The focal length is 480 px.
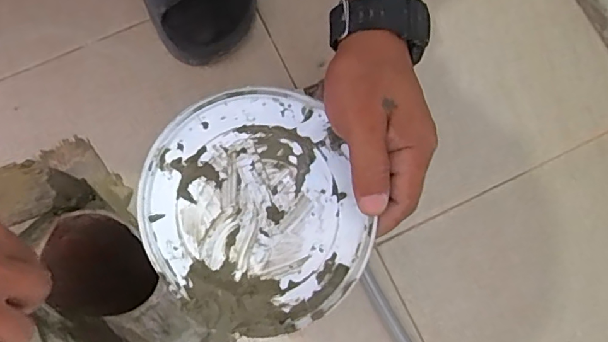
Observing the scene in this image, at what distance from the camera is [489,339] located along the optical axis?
16.67 inches

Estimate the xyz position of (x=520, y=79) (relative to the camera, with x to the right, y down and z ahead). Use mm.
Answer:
(216, -92, 480)

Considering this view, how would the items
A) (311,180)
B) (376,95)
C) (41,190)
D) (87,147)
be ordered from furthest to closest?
(87,147), (41,190), (311,180), (376,95)

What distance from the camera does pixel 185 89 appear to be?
477 mm

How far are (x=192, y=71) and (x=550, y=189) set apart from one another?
364mm

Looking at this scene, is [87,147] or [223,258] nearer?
[223,258]

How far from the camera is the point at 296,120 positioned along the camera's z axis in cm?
33.9

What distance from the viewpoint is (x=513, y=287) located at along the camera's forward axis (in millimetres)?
438

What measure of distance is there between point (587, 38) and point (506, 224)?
0.697ft

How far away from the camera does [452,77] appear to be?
47.3cm

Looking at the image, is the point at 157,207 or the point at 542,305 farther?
the point at 542,305

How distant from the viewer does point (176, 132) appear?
13.66 inches

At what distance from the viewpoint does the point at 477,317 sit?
428 millimetres

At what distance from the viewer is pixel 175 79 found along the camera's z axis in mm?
479

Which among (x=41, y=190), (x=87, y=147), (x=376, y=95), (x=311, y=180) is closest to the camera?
(x=376, y=95)

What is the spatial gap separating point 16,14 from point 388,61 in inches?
16.20

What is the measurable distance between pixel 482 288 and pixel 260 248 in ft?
0.72

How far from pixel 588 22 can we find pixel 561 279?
10.29 inches

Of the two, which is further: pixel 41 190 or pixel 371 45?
pixel 41 190

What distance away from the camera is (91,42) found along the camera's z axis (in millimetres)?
489

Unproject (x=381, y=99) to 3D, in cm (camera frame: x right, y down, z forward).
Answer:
(4.6, -4.3, 28.7)

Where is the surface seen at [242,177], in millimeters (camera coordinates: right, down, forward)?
(-44, 5, 347)

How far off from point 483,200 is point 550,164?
0.07m
